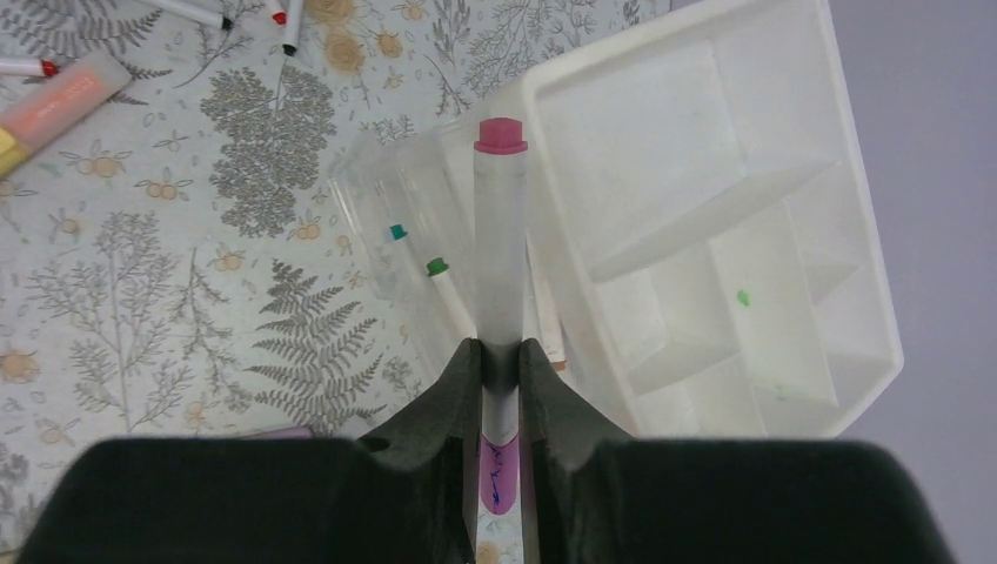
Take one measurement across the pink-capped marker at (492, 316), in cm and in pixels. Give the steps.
Physical span ≈ 1.3 cm
Edges: (476, 316), (522, 316)
Apparent span = 522 − 476 = 46 px
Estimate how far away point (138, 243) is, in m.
0.34
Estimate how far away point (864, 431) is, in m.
0.40
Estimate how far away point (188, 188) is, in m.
0.35
